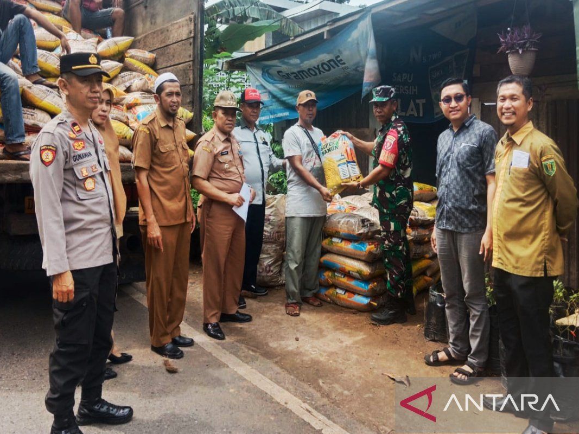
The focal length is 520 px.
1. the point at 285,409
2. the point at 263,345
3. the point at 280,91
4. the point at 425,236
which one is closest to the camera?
the point at 285,409

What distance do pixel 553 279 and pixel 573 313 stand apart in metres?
1.17

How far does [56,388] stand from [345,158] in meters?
2.98

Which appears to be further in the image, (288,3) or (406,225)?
(288,3)

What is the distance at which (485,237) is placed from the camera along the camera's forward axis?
3134 millimetres

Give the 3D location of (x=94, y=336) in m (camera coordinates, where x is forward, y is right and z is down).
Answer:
(2.74, -1.03, 0.63)

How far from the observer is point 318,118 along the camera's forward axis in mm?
7784

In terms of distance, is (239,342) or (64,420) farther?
(239,342)

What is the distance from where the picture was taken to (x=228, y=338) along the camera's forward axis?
13.8 feet

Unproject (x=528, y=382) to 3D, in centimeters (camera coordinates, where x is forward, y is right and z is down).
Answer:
(282, 132, 91)

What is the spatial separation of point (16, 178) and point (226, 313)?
6.46 feet

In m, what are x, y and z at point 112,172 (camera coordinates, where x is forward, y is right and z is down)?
(2.95, -1.01, -0.26)

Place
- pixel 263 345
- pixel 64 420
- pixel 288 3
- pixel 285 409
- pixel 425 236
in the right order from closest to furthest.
1. pixel 64 420
2. pixel 285 409
3. pixel 263 345
4. pixel 425 236
5. pixel 288 3

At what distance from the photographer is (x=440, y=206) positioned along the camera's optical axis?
359 centimetres

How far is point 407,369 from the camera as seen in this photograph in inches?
142

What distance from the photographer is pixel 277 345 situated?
13.4 feet

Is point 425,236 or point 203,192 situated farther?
point 425,236

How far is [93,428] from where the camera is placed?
9.07ft

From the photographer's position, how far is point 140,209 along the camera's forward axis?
12.1 ft

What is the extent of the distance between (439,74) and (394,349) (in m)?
3.26

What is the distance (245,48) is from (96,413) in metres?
18.5

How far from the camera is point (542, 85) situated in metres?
4.57

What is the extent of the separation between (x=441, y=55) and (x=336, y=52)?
1169 mm
